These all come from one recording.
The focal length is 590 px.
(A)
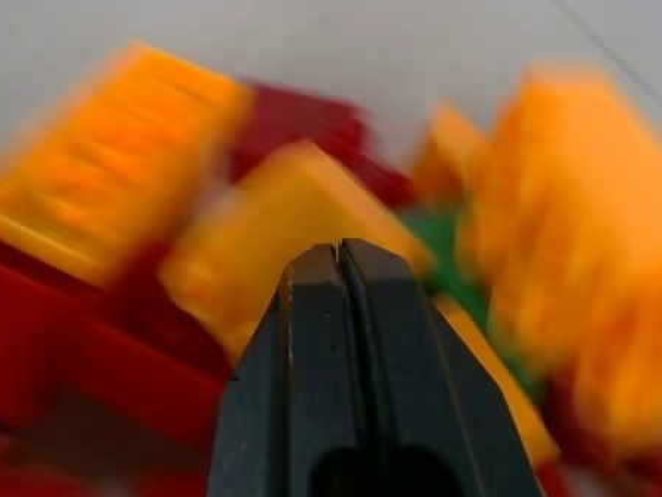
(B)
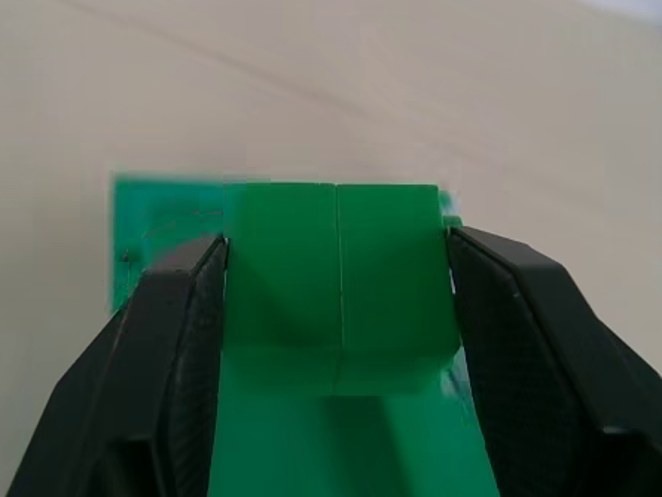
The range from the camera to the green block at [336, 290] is 0.097 meters.
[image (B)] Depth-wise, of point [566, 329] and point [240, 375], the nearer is point [566, 329].
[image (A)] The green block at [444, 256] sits 0.117 meters from the camera.
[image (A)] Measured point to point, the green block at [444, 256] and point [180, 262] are 0.051 meters apart.
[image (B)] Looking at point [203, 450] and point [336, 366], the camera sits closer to point [203, 450].
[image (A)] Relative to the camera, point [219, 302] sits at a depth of 0.106 meters.
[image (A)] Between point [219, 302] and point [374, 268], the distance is 0.039 meters.
